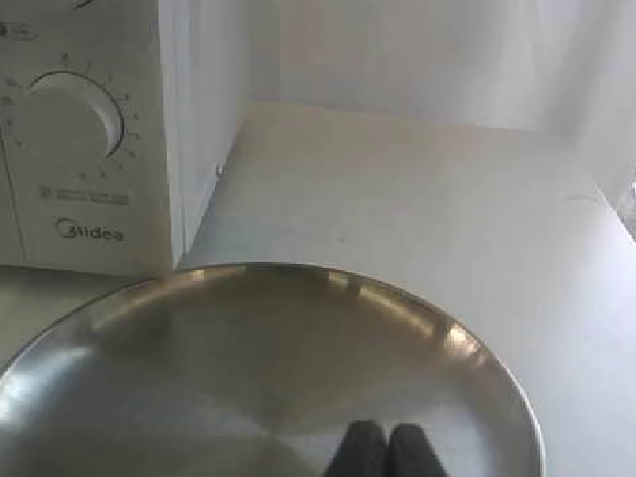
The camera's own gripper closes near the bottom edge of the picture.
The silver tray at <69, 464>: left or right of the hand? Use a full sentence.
Relative to my fingers, the silver tray at <69, 464> is on my left.
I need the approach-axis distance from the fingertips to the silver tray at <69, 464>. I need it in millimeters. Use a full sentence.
Moving straight along its axis, the tool tip reaches the level of the silver tray at <69, 464> after 139 mm.
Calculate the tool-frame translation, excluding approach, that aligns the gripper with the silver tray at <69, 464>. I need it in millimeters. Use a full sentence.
It's 130 mm to the left and 91 mm down in the gripper's frame.
